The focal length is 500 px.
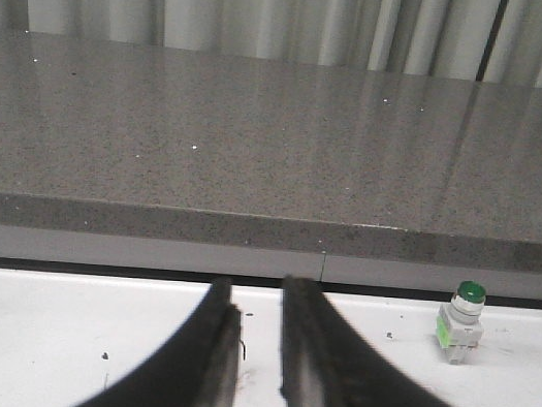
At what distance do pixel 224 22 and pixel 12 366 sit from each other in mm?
826

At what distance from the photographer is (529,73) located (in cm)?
110.8

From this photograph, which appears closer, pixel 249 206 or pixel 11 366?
pixel 11 366

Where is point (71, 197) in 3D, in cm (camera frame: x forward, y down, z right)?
(50.5, -0.6, -19.8)

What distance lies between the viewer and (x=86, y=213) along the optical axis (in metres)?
0.512

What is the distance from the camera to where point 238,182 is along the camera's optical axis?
57.3 centimetres

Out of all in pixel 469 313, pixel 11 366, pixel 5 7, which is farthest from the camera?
pixel 5 7

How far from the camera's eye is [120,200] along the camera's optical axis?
510 mm

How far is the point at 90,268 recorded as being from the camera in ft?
1.830

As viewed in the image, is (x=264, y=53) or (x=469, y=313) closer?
(x=469, y=313)

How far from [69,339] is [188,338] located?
1.411 ft

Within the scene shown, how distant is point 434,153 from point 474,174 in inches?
2.65

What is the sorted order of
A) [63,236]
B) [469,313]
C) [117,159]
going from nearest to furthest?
[469,313]
[63,236]
[117,159]

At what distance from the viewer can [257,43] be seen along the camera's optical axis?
1058 mm

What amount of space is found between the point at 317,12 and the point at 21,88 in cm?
59.4

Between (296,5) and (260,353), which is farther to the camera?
(296,5)

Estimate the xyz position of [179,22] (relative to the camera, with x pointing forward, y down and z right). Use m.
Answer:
(1.029, -0.369, -0.187)

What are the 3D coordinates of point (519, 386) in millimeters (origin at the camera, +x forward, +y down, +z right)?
(483, 172, 234)

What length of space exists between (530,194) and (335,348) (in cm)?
62.4

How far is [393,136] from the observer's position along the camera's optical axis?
0.748 metres

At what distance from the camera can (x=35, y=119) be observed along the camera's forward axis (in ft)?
2.148

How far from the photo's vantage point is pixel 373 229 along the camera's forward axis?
0.527 m

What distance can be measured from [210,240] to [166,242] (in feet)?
0.152
